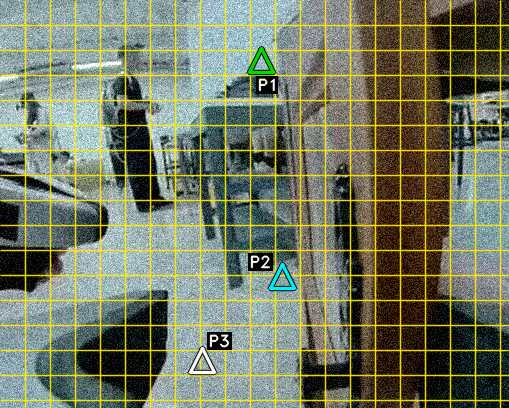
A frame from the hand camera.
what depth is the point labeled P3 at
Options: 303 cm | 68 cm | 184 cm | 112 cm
68 cm
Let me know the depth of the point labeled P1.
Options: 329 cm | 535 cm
329 cm
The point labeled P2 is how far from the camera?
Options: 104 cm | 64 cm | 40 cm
104 cm
